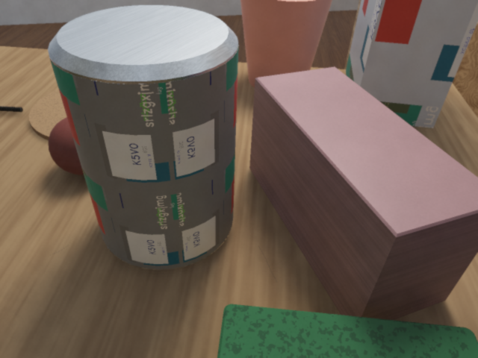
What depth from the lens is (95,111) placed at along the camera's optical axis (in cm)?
13.8

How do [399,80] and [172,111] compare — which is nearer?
[172,111]

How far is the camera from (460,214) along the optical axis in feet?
0.459

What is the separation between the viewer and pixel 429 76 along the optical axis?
0.285m

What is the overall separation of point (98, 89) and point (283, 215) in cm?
12.8

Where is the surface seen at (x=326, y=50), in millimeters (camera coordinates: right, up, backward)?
(621, 912, -2739)

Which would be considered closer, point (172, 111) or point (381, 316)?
point (172, 111)

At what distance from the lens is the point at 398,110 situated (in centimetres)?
30.5

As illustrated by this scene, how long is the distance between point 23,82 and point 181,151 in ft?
0.903

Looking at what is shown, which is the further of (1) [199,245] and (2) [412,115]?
(2) [412,115]

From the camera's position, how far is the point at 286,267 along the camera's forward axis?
7.96 inches

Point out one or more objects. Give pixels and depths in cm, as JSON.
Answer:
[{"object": "box", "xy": [362, 194], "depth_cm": 14.7}]

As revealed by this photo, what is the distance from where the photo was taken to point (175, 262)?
0.191m

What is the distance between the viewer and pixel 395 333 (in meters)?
0.144

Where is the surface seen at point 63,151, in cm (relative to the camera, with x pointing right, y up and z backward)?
(-10.4, 1.6, -22.9)

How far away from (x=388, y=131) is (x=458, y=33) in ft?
0.452

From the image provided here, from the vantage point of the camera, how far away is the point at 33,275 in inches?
7.62

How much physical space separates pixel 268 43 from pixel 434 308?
8.92 inches
